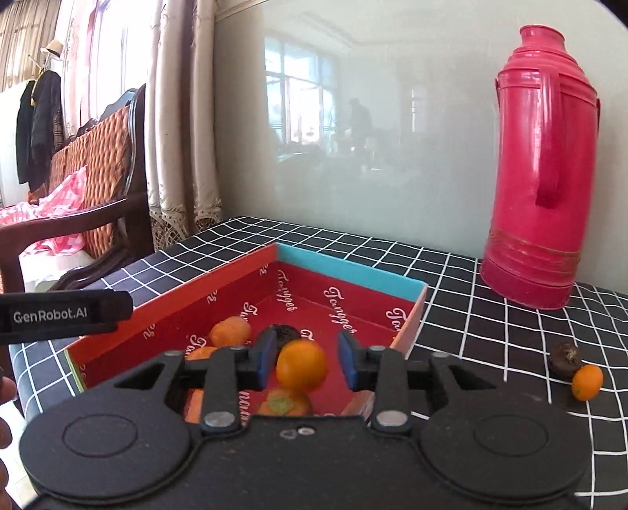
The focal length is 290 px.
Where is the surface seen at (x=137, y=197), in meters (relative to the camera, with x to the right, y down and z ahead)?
(-0.424, -0.172, 0.629)

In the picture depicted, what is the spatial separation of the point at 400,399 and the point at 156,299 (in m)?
0.20

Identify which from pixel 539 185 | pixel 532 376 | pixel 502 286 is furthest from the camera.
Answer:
pixel 502 286

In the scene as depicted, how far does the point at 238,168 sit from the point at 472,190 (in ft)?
1.61

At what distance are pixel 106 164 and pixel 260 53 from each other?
556 millimetres

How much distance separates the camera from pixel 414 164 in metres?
0.43

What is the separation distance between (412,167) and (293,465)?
0.47 m

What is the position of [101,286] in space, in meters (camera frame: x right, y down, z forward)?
(-0.286, 0.028, 0.333)

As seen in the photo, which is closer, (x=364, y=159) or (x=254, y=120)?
(x=364, y=159)

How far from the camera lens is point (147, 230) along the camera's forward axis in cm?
68.2

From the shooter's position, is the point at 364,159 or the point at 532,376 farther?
the point at 364,159

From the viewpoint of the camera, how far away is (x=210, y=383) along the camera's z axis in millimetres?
70

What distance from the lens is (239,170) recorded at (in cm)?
63.3

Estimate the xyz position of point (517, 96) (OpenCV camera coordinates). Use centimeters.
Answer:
(23.2, -18.8, 21.8)

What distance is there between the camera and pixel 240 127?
0.59 meters

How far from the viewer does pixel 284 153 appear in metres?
0.56

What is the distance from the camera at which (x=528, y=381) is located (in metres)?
0.18

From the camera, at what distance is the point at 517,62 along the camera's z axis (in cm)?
20.3

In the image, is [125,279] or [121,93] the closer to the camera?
[125,279]

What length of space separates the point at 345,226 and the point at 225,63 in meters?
0.49

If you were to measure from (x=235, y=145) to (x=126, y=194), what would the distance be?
32.2 cm

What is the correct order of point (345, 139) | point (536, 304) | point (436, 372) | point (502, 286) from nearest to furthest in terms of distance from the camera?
1. point (436, 372)
2. point (536, 304)
3. point (502, 286)
4. point (345, 139)

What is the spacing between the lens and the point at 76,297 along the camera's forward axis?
0.338ft
